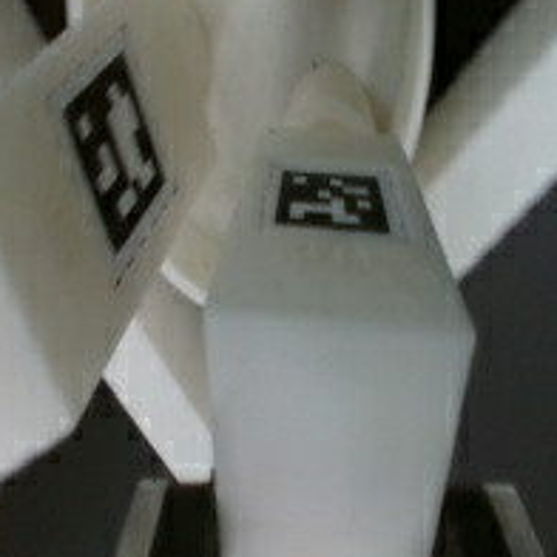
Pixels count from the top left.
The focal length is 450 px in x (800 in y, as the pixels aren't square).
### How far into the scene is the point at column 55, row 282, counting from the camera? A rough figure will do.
About 9 cm.

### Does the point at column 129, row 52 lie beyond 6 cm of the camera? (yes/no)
Yes.

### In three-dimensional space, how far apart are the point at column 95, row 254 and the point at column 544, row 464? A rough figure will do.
About 18 cm.

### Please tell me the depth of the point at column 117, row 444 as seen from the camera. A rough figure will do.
About 21 cm.

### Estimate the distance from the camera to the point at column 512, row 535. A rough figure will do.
About 7 cm.

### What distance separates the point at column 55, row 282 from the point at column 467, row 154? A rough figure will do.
About 10 cm.

